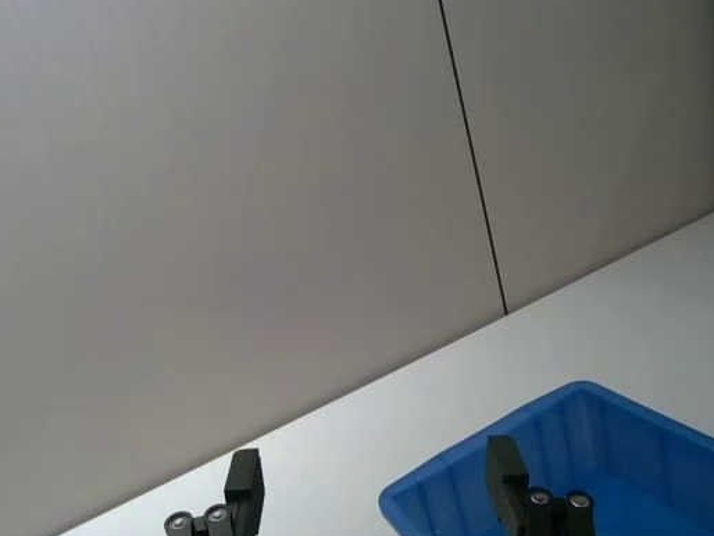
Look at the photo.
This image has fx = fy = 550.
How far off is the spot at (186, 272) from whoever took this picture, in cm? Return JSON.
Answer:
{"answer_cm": 51.5}
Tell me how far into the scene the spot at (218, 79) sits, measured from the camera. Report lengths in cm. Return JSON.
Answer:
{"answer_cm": 50.3}
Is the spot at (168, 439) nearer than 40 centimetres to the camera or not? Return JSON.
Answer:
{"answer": false}
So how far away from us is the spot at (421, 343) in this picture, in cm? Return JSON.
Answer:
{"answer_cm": 64.3}
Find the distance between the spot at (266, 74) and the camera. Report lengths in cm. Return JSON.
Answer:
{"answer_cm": 52.0}
